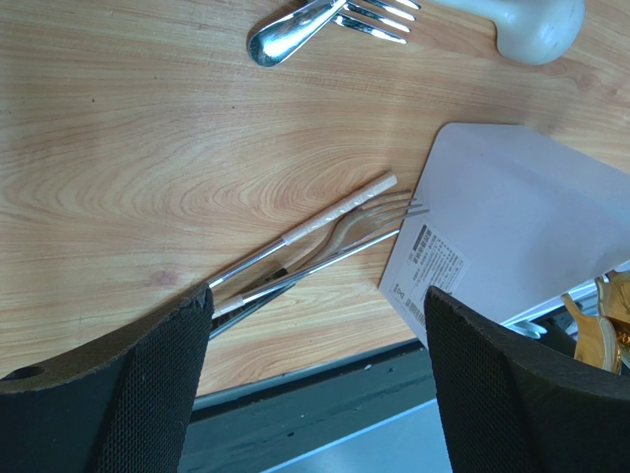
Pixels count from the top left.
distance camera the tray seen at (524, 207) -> 22.2 cm
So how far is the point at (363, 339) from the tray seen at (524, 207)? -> 20.1 cm
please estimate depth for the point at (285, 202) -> 24.2 cm
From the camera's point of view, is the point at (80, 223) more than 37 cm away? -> no
